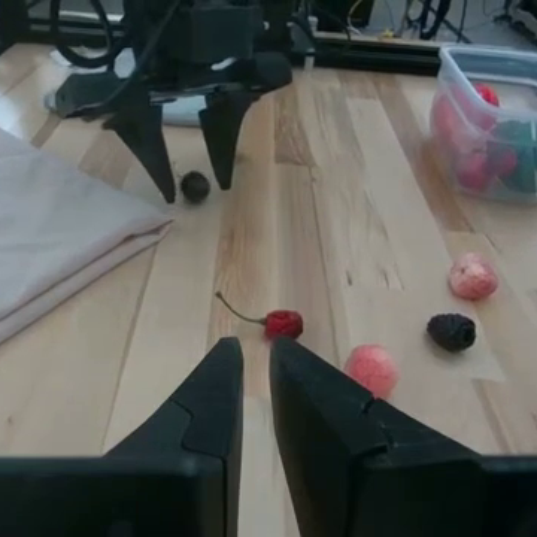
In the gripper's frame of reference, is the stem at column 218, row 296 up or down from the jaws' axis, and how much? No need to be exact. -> down by 0.07 metres
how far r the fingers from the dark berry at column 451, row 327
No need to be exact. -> 0.22 metres
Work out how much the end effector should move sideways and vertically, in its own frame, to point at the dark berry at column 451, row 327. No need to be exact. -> right by 0.13 metres / down by 0.07 metres
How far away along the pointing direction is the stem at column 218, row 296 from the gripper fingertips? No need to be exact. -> 0.19 metres
